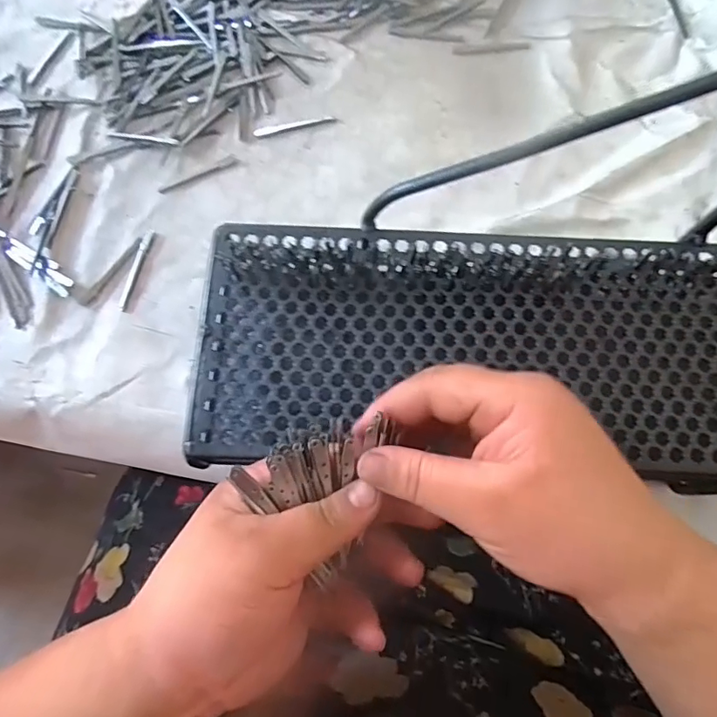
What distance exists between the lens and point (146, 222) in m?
0.398

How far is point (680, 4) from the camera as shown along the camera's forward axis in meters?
0.450

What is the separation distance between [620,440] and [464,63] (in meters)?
0.340

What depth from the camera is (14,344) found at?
36.6 cm

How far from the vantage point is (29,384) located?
0.356 metres

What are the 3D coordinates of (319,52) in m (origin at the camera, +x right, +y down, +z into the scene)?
(-0.034, -0.267, 0.437)

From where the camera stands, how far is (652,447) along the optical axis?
0.281 metres

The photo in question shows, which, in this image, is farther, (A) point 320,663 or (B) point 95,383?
(B) point 95,383

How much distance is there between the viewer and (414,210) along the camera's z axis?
39.2cm

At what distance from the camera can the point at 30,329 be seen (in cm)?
36.9

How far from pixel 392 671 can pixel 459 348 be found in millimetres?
186

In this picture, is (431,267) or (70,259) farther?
(70,259)

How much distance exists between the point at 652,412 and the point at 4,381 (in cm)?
42.4

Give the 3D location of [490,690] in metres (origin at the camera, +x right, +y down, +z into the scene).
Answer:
(0.071, 0.179, 0.270)

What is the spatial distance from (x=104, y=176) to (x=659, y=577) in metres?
0.447

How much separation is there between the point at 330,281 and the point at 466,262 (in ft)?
0.279

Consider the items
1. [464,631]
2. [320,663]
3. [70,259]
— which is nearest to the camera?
[320,663]

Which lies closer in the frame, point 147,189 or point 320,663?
point 320,663

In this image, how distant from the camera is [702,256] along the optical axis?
1.021ft

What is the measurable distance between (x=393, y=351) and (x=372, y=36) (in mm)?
315

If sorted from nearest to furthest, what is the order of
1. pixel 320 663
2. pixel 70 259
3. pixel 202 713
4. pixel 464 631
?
pixel 202 713
pixel 320 663
pixel 464 631
pixel 70 259

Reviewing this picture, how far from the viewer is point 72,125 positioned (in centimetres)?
41.8

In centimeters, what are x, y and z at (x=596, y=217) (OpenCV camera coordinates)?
(18.7, -11.1, 39.5)
